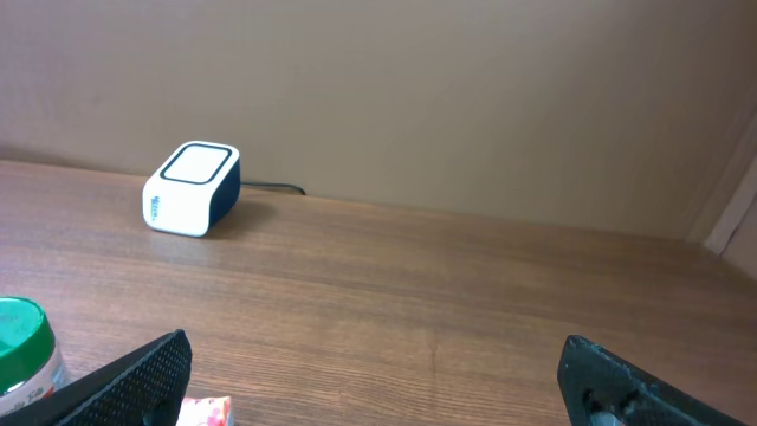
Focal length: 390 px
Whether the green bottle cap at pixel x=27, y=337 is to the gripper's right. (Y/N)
N.
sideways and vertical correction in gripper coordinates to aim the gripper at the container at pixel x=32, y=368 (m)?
0.194 m to the left and 0.099 m down.
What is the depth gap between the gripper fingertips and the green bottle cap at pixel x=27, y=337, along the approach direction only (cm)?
Roughly 9.1 cm.
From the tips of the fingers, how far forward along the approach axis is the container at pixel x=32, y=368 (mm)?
Roughly 86 mm.
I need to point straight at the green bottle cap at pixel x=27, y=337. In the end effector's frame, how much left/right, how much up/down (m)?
0.195 m to the left and 0.081 m down.
